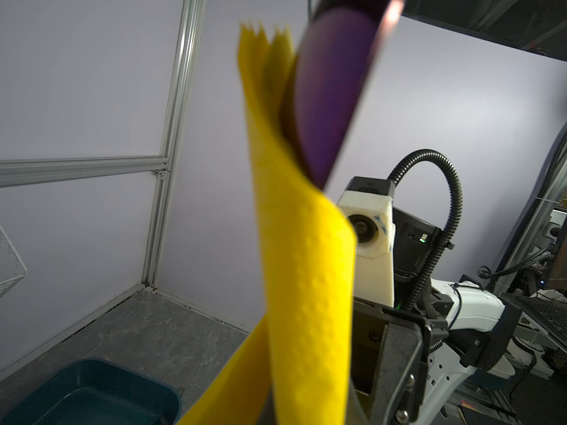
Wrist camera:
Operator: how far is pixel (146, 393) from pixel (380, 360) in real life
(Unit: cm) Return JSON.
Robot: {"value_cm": 57.2}
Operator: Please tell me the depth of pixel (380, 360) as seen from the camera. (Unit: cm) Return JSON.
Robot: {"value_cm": 12.4}
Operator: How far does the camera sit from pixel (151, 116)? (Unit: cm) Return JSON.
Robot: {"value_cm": 68.9}
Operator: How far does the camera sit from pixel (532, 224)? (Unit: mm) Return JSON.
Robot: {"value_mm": 557}
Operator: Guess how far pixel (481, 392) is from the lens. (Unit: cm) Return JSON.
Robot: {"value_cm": 77.3}
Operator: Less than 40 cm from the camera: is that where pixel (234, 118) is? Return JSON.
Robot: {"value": false}
